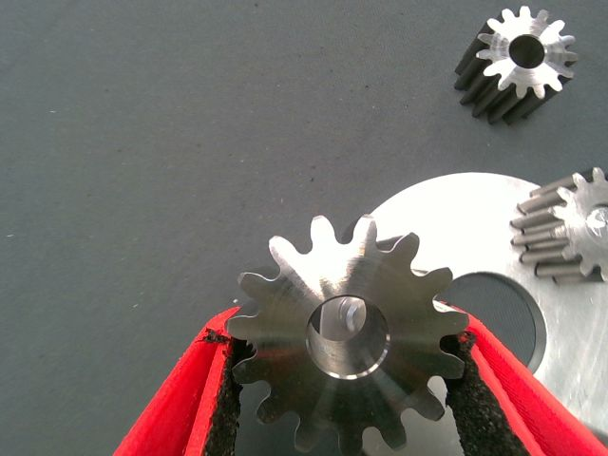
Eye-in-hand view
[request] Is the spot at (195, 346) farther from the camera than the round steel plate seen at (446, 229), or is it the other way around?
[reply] The round steel plate seen at (446, 229)
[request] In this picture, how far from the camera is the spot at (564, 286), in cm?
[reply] Around 15.0 cm
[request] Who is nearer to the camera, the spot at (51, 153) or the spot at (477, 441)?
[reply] The spot at (477, 441)
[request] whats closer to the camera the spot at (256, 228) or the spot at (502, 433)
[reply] The spot at (502, 433)
